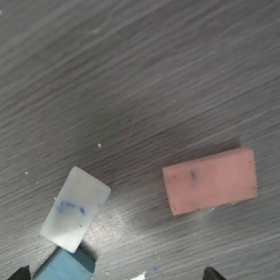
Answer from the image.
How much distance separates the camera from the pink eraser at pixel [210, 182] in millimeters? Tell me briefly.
Estimated at 99 millimetres.

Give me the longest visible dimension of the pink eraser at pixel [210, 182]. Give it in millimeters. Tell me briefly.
Approximately 45 millimetres.

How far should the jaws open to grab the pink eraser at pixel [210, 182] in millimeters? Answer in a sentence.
I'd say 26 millimetres.

